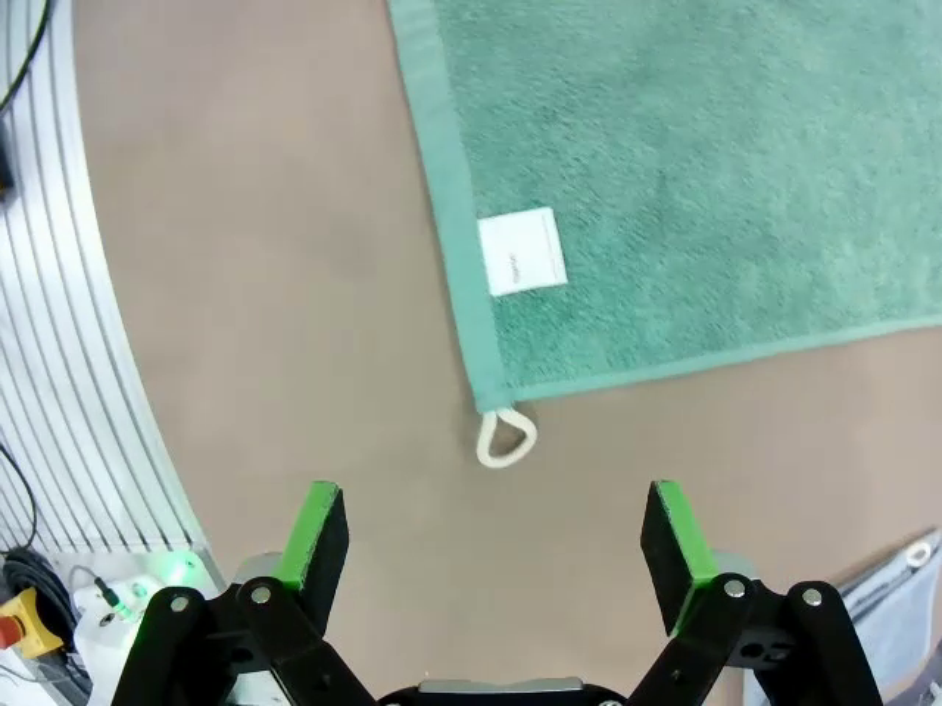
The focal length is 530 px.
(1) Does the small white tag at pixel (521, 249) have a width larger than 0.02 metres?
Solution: Yep.
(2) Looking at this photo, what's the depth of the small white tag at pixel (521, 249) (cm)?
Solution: Roughly 22.0 centimetres from the viewpoint.
